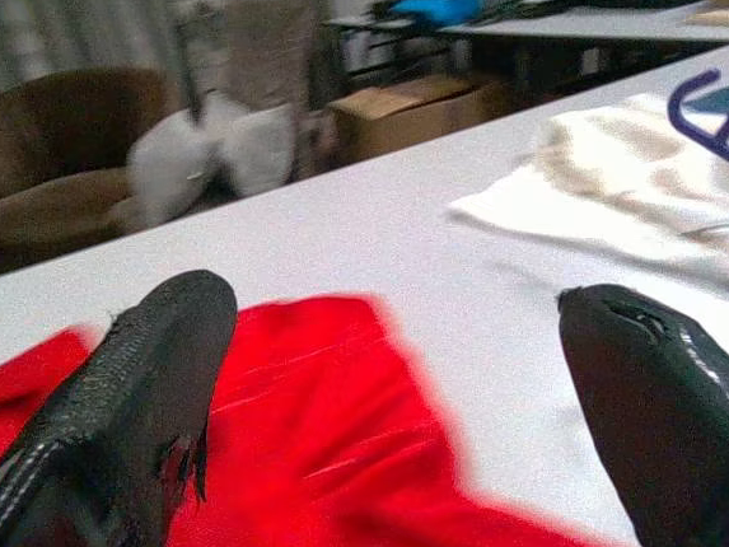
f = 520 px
<question>hey which is further back, the red shirt at <313, 456> or the point at <719, 444></question>
<answer>red shirt at <313, 456></answer>
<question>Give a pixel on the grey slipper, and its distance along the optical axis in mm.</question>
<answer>no grey slipper in view</answer>
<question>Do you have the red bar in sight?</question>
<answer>nope</answer>
